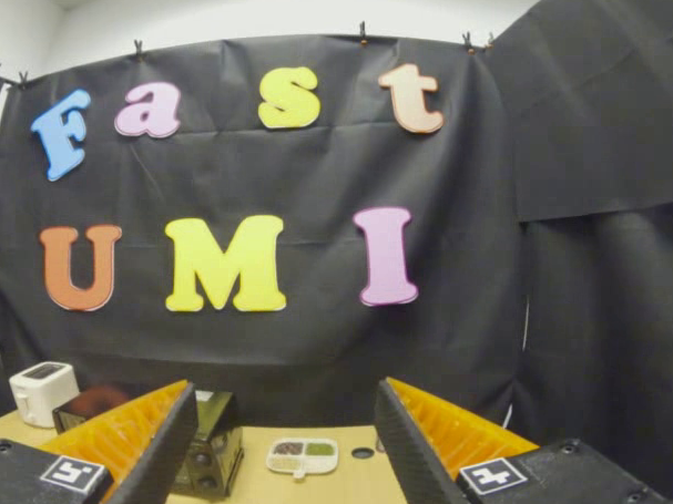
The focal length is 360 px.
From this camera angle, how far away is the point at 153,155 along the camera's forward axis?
953mm

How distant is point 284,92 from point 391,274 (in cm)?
71.9

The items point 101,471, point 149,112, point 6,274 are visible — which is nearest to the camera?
point 101,471

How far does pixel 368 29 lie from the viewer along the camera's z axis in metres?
1.091

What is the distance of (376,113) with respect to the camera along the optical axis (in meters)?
1.014

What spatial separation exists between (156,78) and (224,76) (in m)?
0.258

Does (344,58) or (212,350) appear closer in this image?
(212,350)

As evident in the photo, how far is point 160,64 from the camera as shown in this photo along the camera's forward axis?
100.0 centimetres

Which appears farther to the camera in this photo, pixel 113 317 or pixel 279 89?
pixel 279 89

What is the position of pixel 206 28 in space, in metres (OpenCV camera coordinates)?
(-0.475, -1.024, 1.070)

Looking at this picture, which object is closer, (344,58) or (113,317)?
(113,317)

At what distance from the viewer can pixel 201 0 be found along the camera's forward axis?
1.104m

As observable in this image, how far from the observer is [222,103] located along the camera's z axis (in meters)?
1.001

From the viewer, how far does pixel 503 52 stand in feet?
2.977

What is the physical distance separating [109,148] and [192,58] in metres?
0.489

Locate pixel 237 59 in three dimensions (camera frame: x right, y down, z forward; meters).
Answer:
(-0.318, -0.769, 1.028)

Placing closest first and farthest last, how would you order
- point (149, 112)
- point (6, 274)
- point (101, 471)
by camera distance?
1. point (101, 471)
2. point (6, 274)
3. point (149, 112)

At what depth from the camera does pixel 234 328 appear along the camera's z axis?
3.005ft

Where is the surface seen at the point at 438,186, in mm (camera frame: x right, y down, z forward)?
(297, -209, 971)

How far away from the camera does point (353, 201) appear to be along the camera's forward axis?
97.9cm

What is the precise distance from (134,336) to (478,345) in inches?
39.35

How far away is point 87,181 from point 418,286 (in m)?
1.071

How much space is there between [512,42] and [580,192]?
61.1 centimetres
